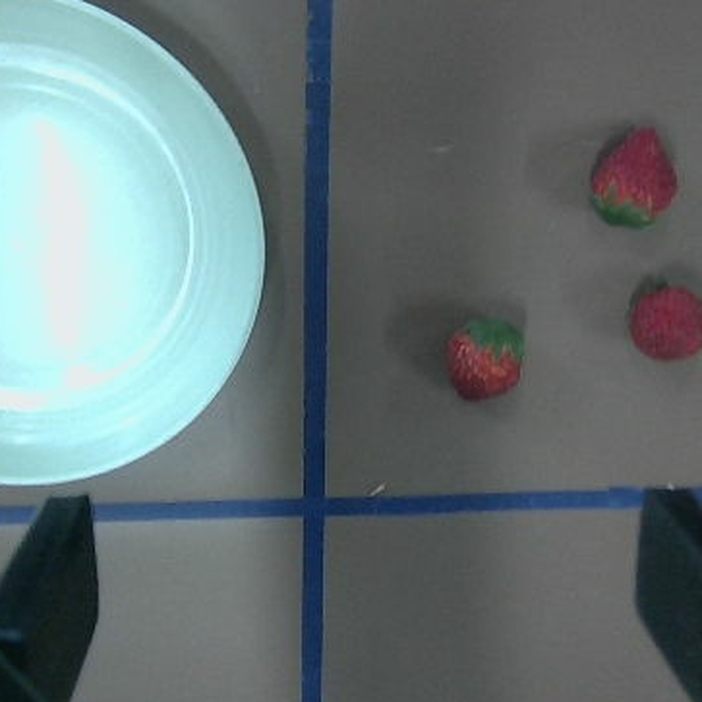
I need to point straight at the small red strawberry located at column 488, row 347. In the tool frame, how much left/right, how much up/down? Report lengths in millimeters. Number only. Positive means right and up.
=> [61, -27]
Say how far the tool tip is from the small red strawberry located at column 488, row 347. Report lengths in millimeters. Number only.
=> 220
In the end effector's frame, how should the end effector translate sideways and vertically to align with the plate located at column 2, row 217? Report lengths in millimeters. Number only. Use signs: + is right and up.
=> [-135, 25]
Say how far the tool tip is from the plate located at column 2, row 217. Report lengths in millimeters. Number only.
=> 250
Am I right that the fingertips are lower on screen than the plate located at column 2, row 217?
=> yes
